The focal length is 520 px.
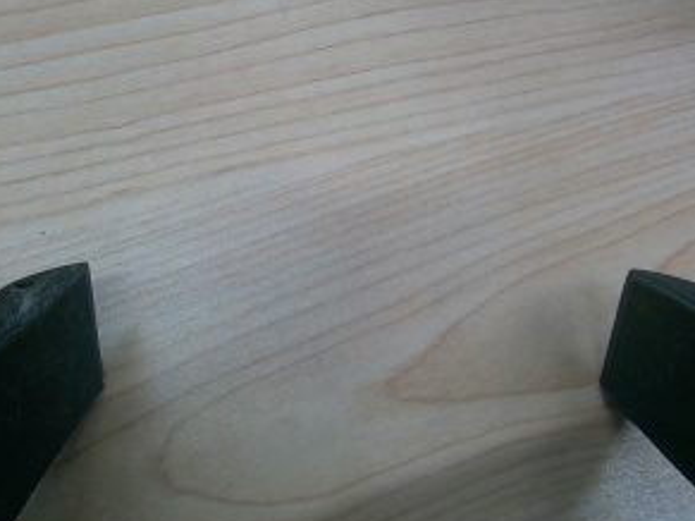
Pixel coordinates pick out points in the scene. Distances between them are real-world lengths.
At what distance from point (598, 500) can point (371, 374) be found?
4.4 cm

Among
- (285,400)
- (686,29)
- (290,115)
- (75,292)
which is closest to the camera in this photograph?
(75,292)

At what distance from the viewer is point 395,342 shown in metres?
0.10

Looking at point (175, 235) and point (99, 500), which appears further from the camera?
point (175, 235)

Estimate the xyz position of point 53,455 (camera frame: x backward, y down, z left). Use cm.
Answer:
(-6.9, 2.7, 4.1)

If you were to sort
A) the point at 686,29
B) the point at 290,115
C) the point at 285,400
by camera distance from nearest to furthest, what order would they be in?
the point at 285,400 → the point at 290,115 → the point at 686,29

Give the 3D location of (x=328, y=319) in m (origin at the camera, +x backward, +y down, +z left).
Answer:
(-0.103, 0.012, 0.004)

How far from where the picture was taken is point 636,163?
0.12 meters

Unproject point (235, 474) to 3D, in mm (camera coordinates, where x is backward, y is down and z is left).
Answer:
(-89, 37, 20)

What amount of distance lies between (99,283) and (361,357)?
0.06 meters

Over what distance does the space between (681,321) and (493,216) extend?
0.156ft

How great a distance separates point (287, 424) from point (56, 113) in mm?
92

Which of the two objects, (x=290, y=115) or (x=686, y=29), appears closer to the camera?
(x=290, y=115)

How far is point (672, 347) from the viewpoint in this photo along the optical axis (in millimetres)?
75

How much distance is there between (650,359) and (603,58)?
92mm

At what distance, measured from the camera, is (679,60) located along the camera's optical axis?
0.461 ft

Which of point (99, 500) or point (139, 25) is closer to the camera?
point (99, 500)

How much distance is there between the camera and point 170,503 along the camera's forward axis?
8.6 centimetres

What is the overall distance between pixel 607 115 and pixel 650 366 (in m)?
0.07

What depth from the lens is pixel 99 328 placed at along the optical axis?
0.319ft

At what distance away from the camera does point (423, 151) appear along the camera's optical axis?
0.12m

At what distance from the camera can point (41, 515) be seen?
3.26 inches

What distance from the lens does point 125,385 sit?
93mm
